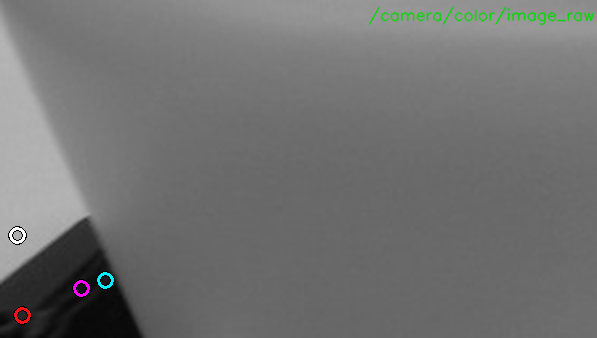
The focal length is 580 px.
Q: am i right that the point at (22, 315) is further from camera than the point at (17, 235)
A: no
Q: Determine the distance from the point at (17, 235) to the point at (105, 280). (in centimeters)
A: 13 centimeters
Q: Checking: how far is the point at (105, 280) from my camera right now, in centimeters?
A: 8 centimeters
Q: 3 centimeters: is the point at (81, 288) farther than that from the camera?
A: yes
